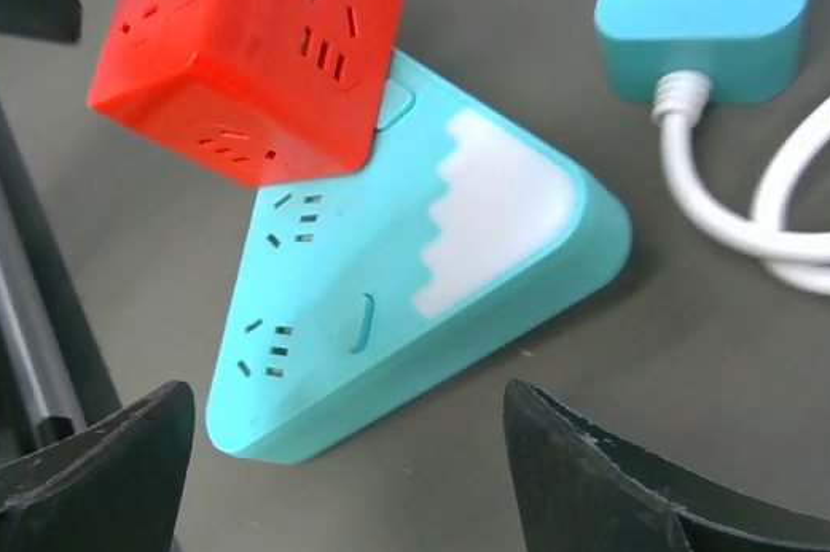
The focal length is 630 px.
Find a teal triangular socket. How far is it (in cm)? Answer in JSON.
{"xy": [413, 307], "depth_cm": 15.7}
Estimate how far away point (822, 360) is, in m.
0.151
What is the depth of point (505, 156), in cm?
15.0
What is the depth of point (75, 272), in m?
0.297
